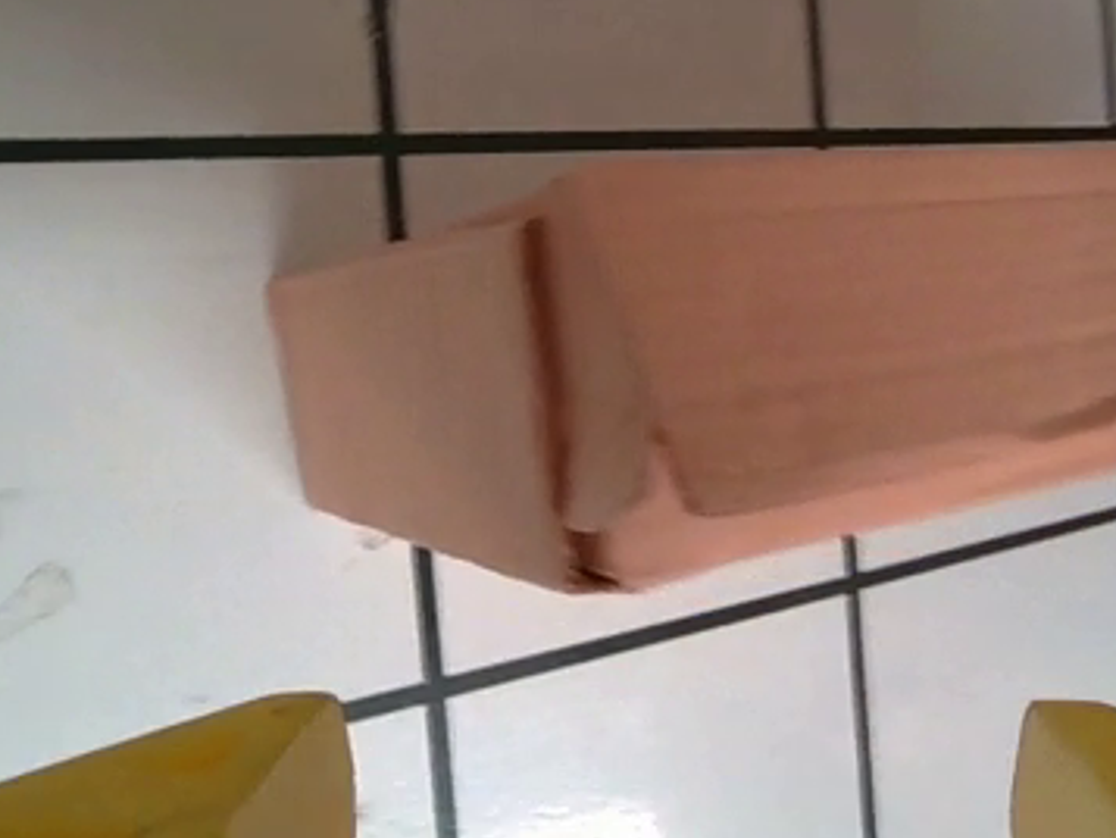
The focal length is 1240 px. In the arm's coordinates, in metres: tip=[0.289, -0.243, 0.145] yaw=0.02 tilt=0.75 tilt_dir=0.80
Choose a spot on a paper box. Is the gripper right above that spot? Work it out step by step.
Paper box: at (664, 370)
Going straight down, the gripper lands at: (229, 538)
Error right in the picture ≈ 0.015 m
Error up in the picture ≈ 0.029 m
Picture right, in the arm's axes = (cos(yaw), sin(yaw)) = (cos(0.02), sin(0.02)) = (1.000, 0.020)
Picture up, in the arm's axes = (-sin(yaw), cos(yaw)) = (-0.020, 1.000)
Move = error right × picture right + error up × picture up = 0.015 × (1.000, 0.020) + 0.029 × (-0.020, 1.000) = (0.014, 0.029) m
New position = tip + move = (0.289, -0.243) + (0.014, 0.029) = (0.303, -0.214) m
Distance to move = √(0.014² + 0.029²) = 0.032 m
Lined up (within 0.02 m)? 0.032 ≥ 0.02, so no
